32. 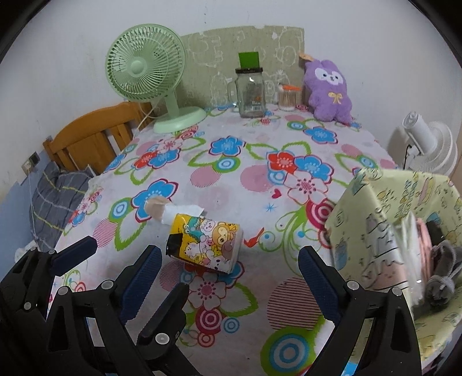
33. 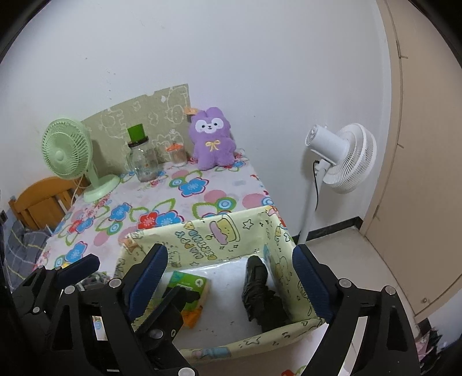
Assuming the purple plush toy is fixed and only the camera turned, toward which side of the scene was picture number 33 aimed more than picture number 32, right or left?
right
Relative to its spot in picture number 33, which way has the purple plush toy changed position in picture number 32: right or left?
right
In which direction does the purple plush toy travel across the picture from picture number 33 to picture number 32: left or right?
right
